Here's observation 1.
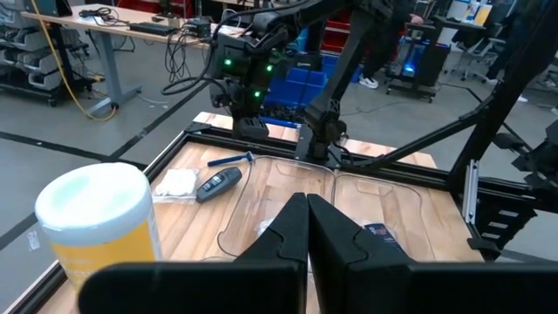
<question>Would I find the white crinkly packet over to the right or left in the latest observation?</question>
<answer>left</answer>
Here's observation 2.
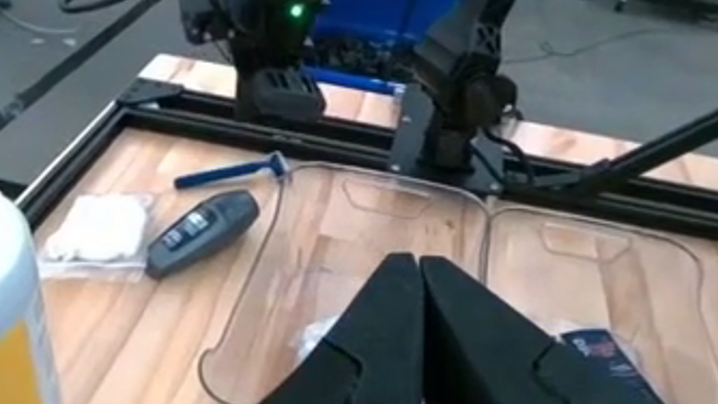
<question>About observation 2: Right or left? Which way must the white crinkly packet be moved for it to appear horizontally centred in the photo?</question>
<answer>right</answer>
